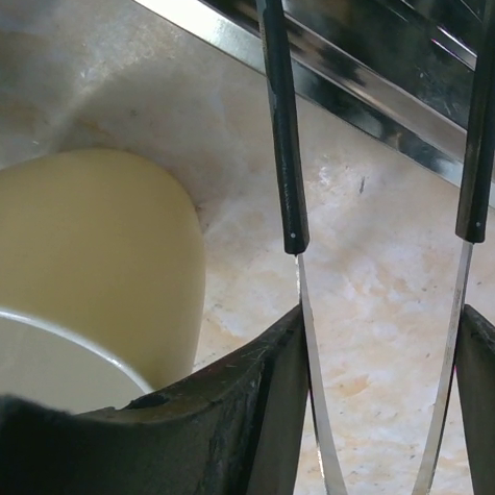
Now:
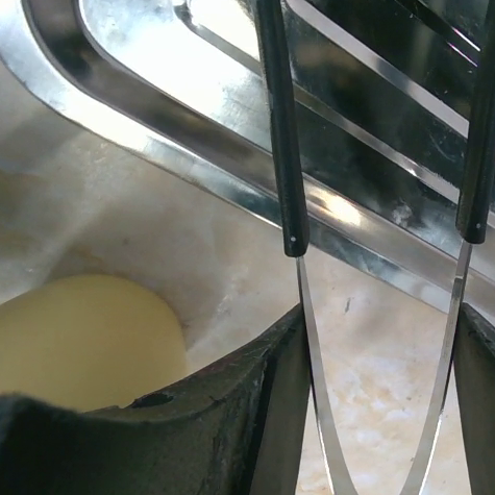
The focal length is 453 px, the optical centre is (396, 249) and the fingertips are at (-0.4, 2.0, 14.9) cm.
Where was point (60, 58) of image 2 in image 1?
out of view
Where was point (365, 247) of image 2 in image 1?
[379, 111]
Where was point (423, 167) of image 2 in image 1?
[439, 27]
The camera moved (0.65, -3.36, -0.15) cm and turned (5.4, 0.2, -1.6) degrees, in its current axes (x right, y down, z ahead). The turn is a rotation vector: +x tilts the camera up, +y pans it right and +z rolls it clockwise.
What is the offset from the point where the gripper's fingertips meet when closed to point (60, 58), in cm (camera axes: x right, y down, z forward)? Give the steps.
In image 1: out of view, so can't triangulate
Depth ~ 13.0 cm
Right of the camera ~ -9.8 cm
Down from the camera ~ -5.6 cm
Offset = (right, down, depth) - fingertips = (-9.8, -5.6, 13.0) - (-0.4, 2.0, 14.9) = (-9.4, -7.6, -1.9) cm
Is that point where the fingertips would close? no
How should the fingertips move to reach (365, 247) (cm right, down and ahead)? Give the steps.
In image 1: (379, 111)
Lens distortion: small
Corrected for the turn = (379, 111) rotated by (-5.4, -0.2, 1.6) degrees = (381, 156)
Disparity in y = 156 - 247 = -91 px
Pixels from centre = 156 - 249 = -93 px
Depth = (focal length * move down - pixels from centre * move ahead) / disparity = (453 * (-3.36) - (-93) * (-0.15)) / (-91) = (-1522.08 - 13.95) / (-91) = -1536.03 / (-91) = 16.9 cm
Right of the camera = (x - centre x) * depth / focal length = (365 - 396) * 16.9 / 453 = -1.2 cm
Down from the camera = (y - centre y) * depth / focal length = (247 - 249) * 16.9 / 453 = -0.1 cm
Offset = (right, down, depth) - fingertips = (-1.2, -0.1, 16.9) - (-0.4, 2.0, 14.9) = (-0.8, -2.1, 2.0) cm
Is that point where the fingertips would close? no
